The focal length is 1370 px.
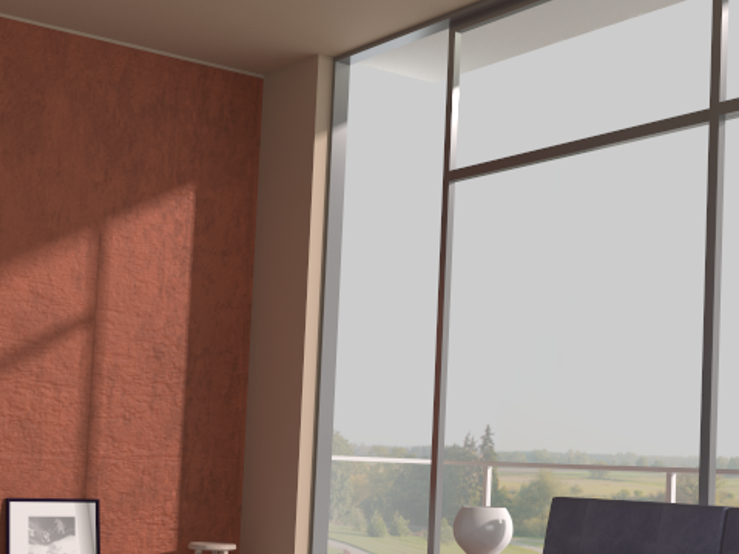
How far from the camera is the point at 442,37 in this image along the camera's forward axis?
686 cm

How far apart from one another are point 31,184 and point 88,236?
372mm

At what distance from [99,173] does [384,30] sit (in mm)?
1632

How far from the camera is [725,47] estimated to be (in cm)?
501

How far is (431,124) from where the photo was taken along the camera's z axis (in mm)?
24546

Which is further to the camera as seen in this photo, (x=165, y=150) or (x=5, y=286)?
(x=165, y=150)

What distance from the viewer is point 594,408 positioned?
77.2ft

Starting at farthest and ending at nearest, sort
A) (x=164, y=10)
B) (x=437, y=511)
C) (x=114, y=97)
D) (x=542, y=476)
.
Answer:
(x=542, y=476) → (x=114, y=97) → (x=164, y=10) → (x=437, y=511)

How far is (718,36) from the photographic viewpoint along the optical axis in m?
5.02

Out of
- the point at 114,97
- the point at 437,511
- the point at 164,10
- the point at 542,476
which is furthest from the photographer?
the point at 542,476

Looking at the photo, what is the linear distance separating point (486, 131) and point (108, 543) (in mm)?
18159

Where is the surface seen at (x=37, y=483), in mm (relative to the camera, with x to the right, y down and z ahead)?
(-1609, 1015, 6850)

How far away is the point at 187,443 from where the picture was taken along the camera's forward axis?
24.0ft

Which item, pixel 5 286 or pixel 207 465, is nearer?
pixel 5 286

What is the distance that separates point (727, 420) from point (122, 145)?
706 inches

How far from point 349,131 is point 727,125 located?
670cm

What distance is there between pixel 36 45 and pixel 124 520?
240 centimetres

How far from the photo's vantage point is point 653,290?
77.8 ft

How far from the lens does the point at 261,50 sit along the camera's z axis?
23.9 ft

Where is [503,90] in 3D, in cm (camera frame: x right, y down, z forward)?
(240, -331, 2449)

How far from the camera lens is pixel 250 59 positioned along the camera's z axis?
7458 millimetres

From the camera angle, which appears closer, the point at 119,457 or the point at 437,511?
the point at 437,511

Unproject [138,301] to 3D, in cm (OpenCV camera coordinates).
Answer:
(-118, 13, 722)
